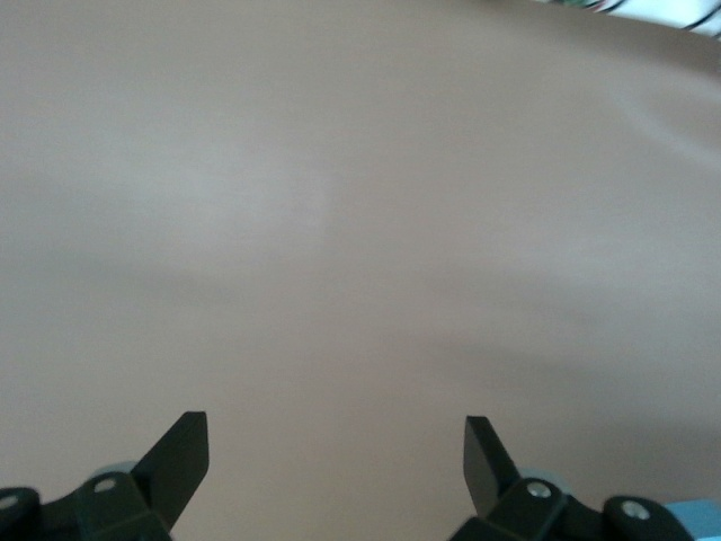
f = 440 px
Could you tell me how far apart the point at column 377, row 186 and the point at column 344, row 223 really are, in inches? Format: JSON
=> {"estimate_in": 2.2}
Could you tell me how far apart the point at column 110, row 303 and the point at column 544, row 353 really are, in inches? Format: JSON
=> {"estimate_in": 20.0}
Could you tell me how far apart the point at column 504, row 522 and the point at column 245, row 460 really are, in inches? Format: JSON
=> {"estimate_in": 19.5}
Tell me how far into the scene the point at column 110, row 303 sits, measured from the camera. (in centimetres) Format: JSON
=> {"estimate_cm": 51.2}
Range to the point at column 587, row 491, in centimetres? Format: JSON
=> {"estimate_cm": 50.8}
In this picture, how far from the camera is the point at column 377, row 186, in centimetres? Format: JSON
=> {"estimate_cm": 48.8}
